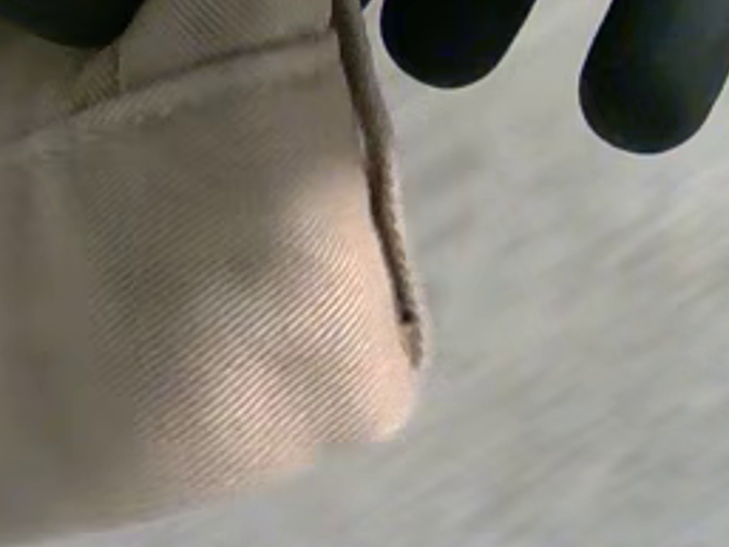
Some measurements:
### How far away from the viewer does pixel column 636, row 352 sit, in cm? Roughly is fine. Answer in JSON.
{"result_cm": 66}

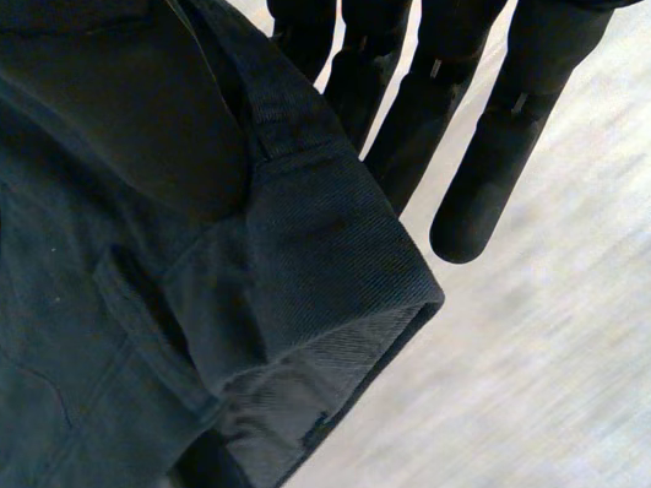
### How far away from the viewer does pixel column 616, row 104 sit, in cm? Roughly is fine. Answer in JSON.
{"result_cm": 41}

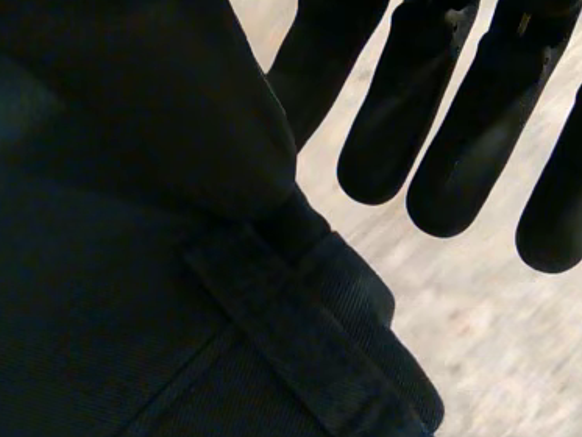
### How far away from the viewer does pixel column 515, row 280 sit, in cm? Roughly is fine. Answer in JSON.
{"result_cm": 67}

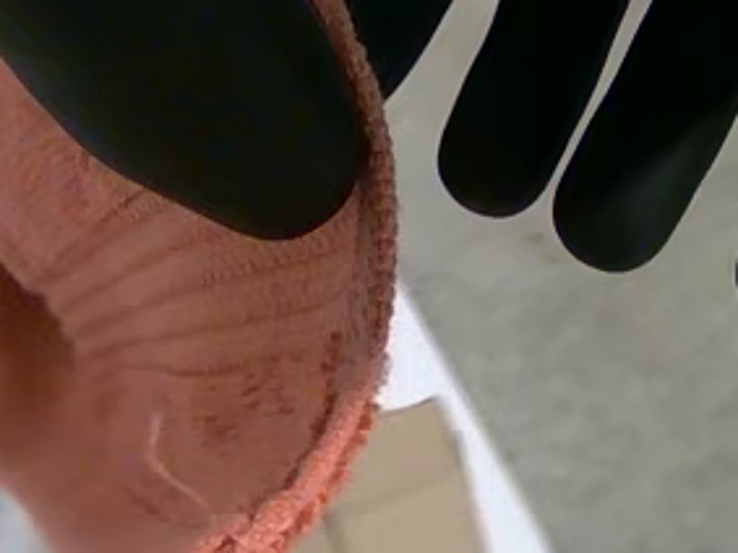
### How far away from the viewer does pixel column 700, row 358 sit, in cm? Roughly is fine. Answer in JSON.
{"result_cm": 69}

